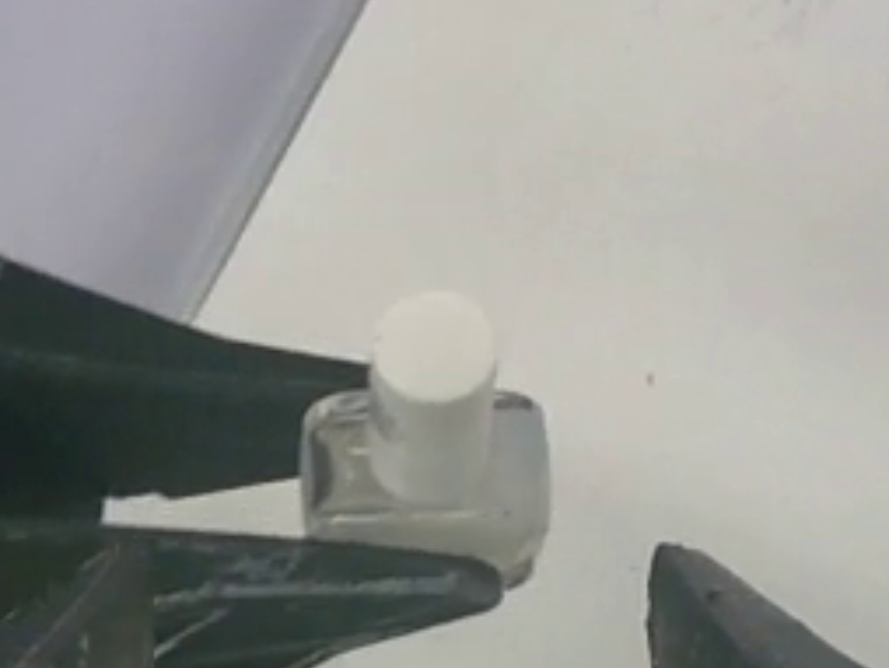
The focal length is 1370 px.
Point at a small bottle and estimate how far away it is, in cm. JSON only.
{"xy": [425, 459], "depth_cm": 17.4}
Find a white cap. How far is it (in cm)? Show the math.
Pixel: (432, 379)
Edge pixels: (374, 396), (490, 400)
Span in pixels = √((490 − 374)² + (400 − 396)²) = 116 px
Real span ≈ 1.4 cm
Distance from the camera = focal length × real span ÷ span in pixels = 1370 × 1.4 ÷ 116 = 16.5 cm
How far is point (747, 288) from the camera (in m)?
0.635
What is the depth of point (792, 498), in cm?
59.3
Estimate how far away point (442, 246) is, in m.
0.741
